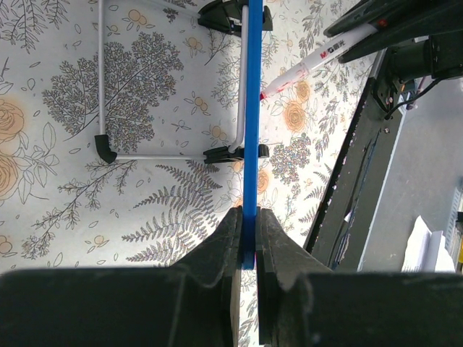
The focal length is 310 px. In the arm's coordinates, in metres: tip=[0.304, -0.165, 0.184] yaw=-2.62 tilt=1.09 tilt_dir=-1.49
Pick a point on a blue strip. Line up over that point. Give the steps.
Blue strip: at (255, 25)
Where the gripper would land: (134, 206)
Error right in the picture ≈ -0.016 m (as if seen from straight overhead; perspective puts the point's pixel right of the landing spot)
Error up in the picture ≈ 0.081 m
Picture right, in the arm's axes = (cos(yaw), sin(yaw)) = (cos(-2.62), sin(-2.62)) = (-0.867, -0.498)
Picture up, in the arm's axes = (-sin(yaw), cos(yaw)) = (0.498, -0.867)
Move = error right × picture right + error up × picture up = -0.016 × (-0.867, -0.498) + 0.081 × (0.498, -0.867) = (0.054, -0.062) m
Target = tip + move = (0.304, -0.165) + (0.054, -0.062) = (0.358, -0.227) m
Length of the move = √(0.054² + (-0.062)²) = 0.082 m
Already lined up (within 0.02 m)? 0.082 ≥ 0.02, so no
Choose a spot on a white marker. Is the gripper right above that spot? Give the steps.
White marker: at (344, 41)
Where the gripper would land: (134, 206)
Error right in the picture ≈ 0.051 m
Error up in the picture ≈ 0.096 m
Picture right, in the arm's axes = (cos(yaw), sin(yaw)) = (cos(-2.62), sin(-2.62)) = (-0.867, -0.498)
Picture up, in the arm's axes = (-sin(yaw), cos(yaw)) = (0.498, -0.867)
Move = error right × picture right + error up × picture up = 0.051 × (-0.867, -0.498) + 0.096 × (0.498, -0.867) = (0.004, -0.109) m
Target = tip + move = (0.304, -0.165) + (0.004, -0.109) = (0.308, -0.274) m
Length of the move = √(0.004² + (-0.109)²) = 0.109 m
Lined up (within 0.02 m)? 0.109 ≥ 0.02, so no
